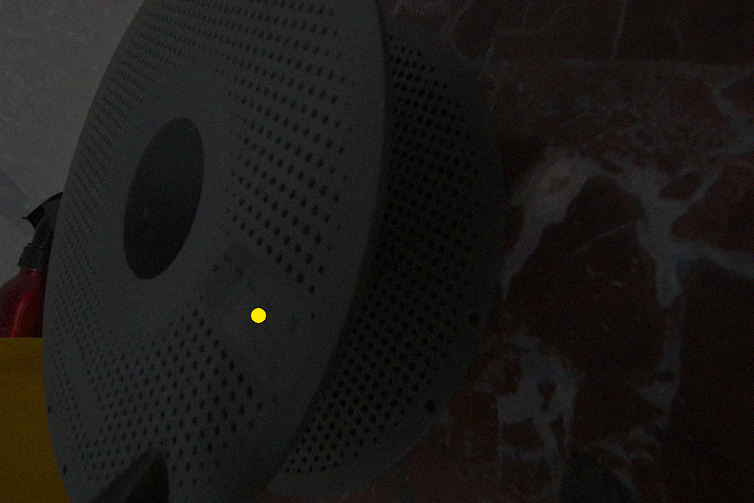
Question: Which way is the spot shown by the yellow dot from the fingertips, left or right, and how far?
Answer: Left 0.023m.

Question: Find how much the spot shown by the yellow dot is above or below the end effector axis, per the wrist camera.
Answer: Up 0.022m.

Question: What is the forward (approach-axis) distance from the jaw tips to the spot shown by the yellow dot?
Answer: About 0.022m.

